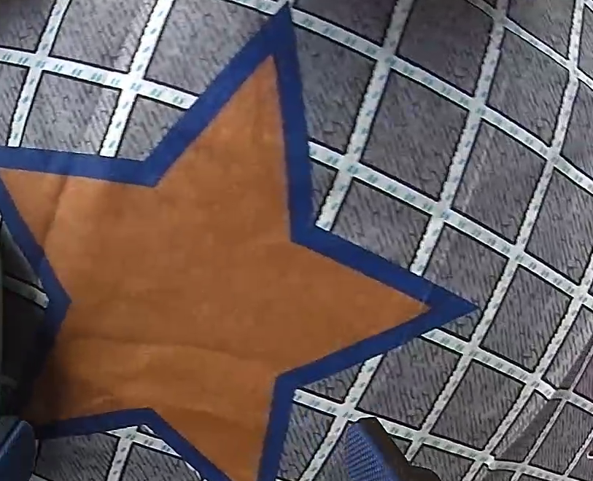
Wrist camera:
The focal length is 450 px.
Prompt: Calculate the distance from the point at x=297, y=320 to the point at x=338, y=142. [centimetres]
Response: 8.4 cm

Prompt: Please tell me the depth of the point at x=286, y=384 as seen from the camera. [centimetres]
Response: 21.6 cm

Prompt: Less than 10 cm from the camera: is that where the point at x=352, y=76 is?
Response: no

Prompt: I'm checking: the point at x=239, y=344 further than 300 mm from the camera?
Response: no

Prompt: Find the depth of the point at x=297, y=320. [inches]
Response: 8.3 in

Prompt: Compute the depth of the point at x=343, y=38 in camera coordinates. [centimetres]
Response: 19.3 cm

